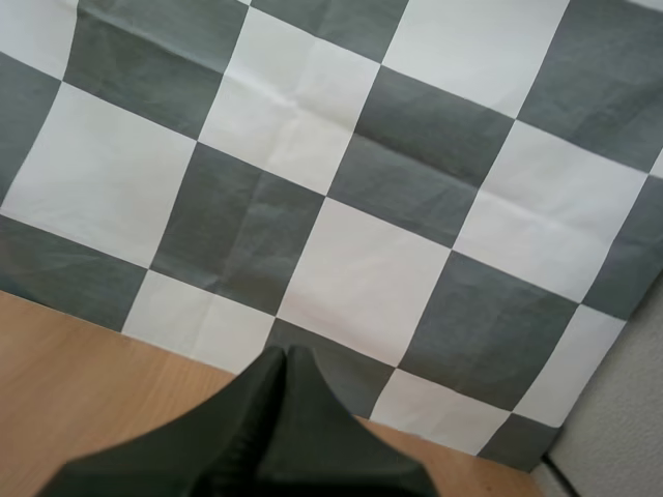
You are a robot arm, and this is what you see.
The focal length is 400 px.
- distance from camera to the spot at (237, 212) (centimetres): 45.8
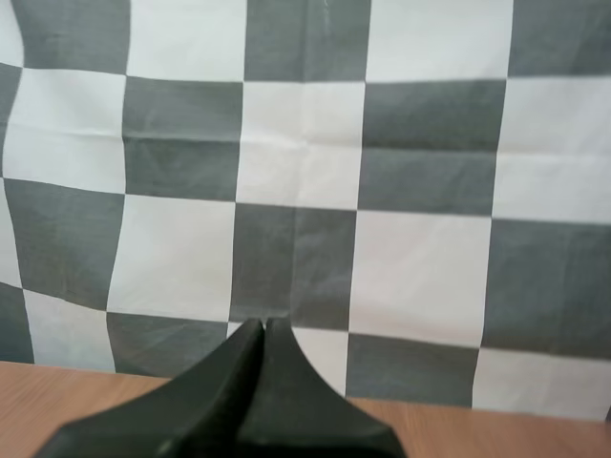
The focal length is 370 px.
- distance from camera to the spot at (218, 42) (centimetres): 46.9
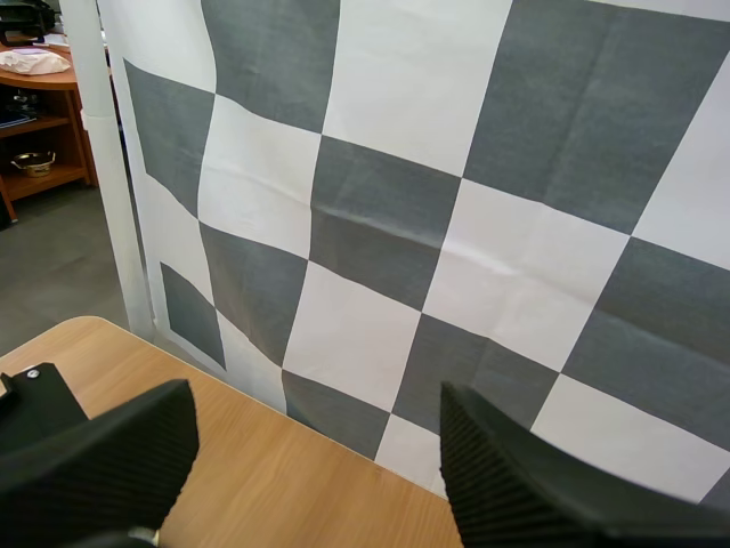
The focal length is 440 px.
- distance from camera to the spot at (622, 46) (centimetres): 32.4
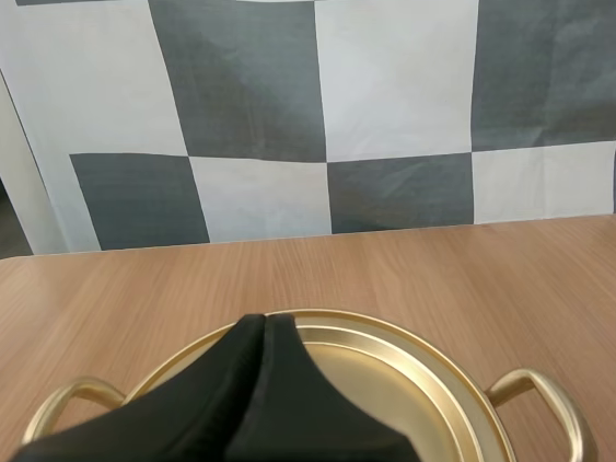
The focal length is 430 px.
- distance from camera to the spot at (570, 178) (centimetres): 45.3
